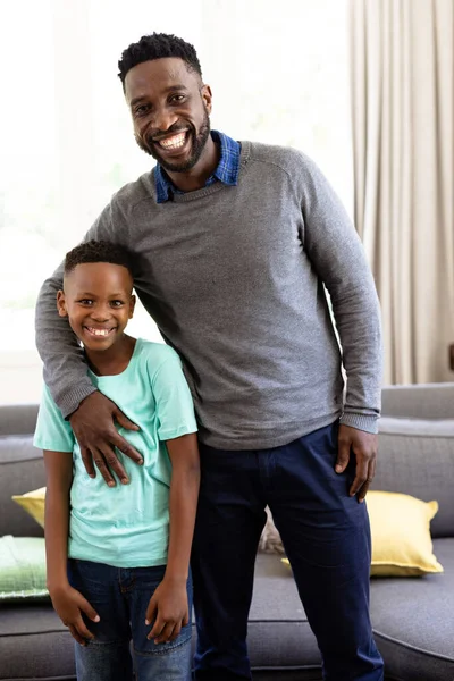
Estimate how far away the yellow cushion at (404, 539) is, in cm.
212.7
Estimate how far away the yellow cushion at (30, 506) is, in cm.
220.7
